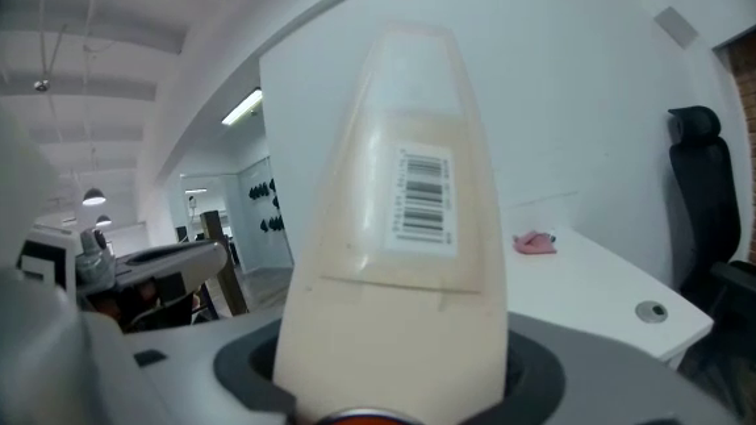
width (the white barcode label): 2.6 cm
